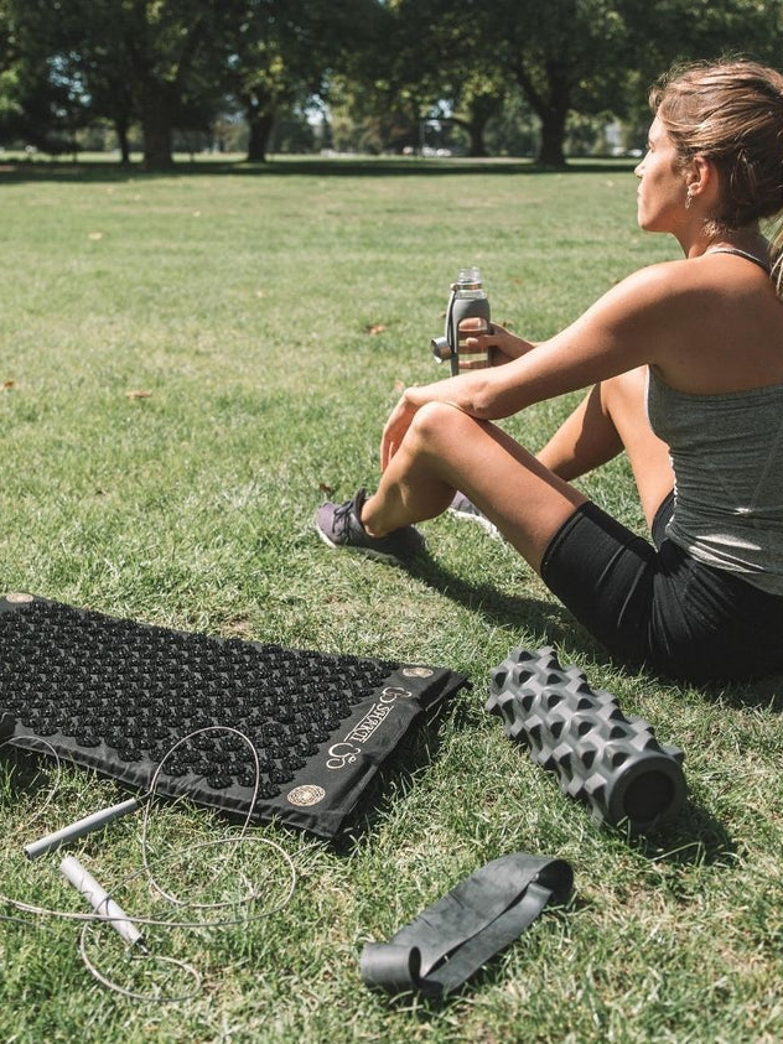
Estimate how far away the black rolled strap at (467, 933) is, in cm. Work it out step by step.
Endpoints: (372, 988), (563, 859)
True size ~ 42.3 cm
Apparent size = sqrt((563 - 372)**2 + (988 - 859)**2) = 230 px
Focal length ~ 1180 px
Depth = focal length * true size / apparent size = 1180 * 42.3 / 230 = 217.0 cm
